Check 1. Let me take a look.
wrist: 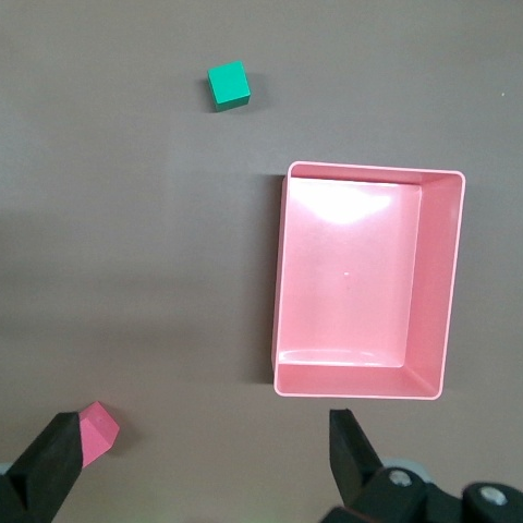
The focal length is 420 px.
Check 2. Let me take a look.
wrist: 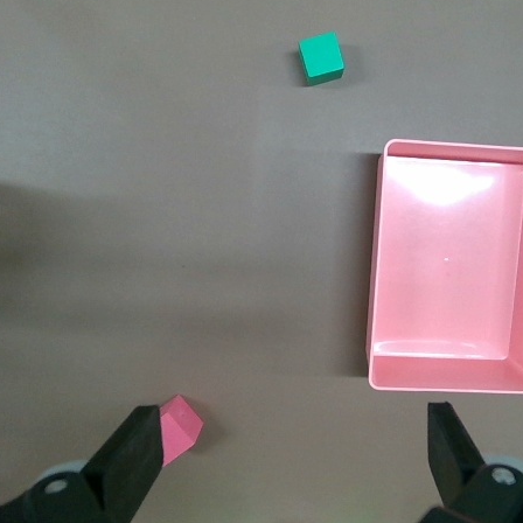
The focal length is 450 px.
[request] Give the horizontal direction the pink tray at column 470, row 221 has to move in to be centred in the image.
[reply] left
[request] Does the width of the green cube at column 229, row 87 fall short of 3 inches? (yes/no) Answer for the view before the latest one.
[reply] yes
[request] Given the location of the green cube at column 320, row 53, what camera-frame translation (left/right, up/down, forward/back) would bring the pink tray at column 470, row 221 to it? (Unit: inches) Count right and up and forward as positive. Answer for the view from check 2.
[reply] -8.8, +8.4, -3.3
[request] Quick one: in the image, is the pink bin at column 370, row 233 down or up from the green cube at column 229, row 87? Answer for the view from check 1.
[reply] down
